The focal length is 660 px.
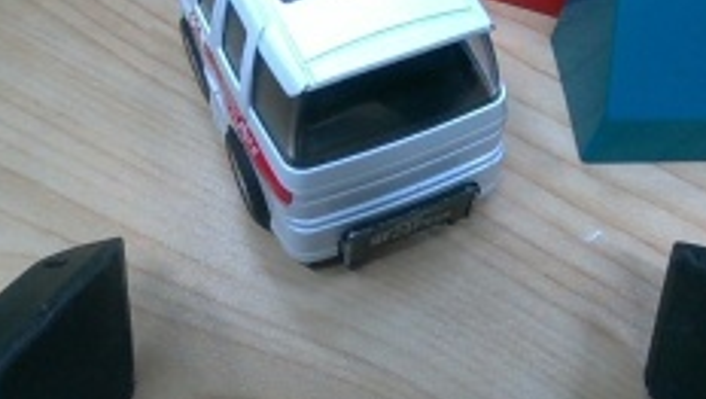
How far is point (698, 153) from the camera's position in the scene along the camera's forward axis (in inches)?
4.76

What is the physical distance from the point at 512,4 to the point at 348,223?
0.233ft

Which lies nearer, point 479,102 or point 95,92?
point 479,102

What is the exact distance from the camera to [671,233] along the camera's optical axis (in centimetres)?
11.5

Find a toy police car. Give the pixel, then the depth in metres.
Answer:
[342, 68], 0.083 metres

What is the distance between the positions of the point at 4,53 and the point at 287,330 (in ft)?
0.274

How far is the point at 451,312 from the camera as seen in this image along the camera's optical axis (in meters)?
0.106

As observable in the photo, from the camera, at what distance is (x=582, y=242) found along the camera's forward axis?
114 mm

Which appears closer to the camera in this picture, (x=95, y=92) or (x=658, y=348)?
(x=658, y=348)

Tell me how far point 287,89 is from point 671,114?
0.067 m

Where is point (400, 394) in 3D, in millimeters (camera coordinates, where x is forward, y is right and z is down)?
(99, 7, 30)

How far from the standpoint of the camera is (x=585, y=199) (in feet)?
0.388

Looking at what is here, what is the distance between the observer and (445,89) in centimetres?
9.3

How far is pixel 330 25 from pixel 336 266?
41mm

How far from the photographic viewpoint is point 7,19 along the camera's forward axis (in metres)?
0.138

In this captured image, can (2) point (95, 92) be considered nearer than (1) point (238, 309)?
No

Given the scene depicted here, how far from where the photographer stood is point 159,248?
0.362 ft

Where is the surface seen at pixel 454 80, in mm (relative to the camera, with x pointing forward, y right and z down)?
(93, 14, -16)
